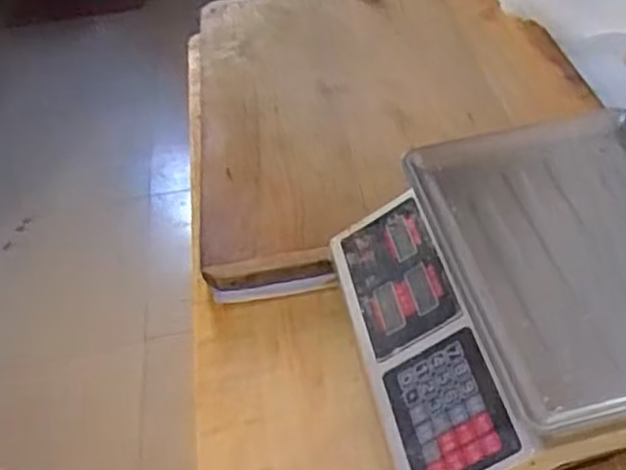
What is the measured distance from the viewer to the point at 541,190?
2.218 feet

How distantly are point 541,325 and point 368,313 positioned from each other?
0.526ft

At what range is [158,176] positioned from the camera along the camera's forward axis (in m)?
2.042

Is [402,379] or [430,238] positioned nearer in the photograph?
[402,379]

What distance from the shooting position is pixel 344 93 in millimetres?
933

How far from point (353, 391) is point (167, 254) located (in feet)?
4.361

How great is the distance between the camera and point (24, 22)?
245.0 cm

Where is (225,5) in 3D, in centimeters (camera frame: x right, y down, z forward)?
(-13.0, -34.7, 119.6)

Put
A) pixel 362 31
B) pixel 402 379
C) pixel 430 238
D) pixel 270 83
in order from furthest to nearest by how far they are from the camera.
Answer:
pixel 362 31 > pixel 270 83 > pixel 430 238 > pixel 402 379

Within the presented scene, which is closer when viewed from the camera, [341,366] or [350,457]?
[350,457]

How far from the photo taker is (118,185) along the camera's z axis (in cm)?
207.8

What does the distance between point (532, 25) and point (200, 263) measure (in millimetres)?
585

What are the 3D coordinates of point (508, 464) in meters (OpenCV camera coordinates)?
(0.139, 0.164, 0.524)

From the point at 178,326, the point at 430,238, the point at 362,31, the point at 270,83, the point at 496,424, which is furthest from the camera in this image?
the point at 178,326

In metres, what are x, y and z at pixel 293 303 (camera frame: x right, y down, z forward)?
(-0.018, 0.069, 0.762)

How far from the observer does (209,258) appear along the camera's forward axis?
79.5 centimetres

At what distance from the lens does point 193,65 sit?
3.748 ft

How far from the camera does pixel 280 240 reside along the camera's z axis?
0.804 m

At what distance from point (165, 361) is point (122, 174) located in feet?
1.816

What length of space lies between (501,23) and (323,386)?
2.128 feet

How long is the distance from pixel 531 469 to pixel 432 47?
740 mm

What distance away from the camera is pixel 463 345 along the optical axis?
1.968ft
